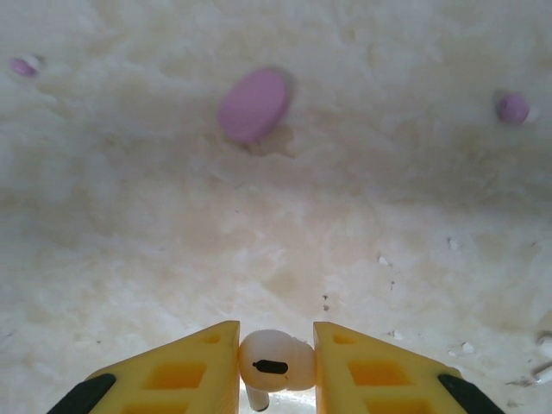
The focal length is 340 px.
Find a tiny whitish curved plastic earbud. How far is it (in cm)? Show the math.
Pixel: (277, 361)
Edges: (267, 329), (285, 389)
Size in pixels = √((285 - 267)² + (389 - 329)²) = 63 px
Real size ≈ 1.5 cm
Distance = focal length × real size / size in pixels = 340 × 1.5 / 63 = 8.1 cm
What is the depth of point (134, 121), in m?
0.302
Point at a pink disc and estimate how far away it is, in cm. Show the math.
Pixel: (254, 107)
Edges: (226, 134), (282, 79)
Size in pixels = √((282 - 226)² + (134 - 79)²) = 78 px
Real size ≈ 5.9 cm
Distance = focal length × real size / size in pixels = 340 × 5.9 / 78 = 25.7 cm
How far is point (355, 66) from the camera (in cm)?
27.3
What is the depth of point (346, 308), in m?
0.253
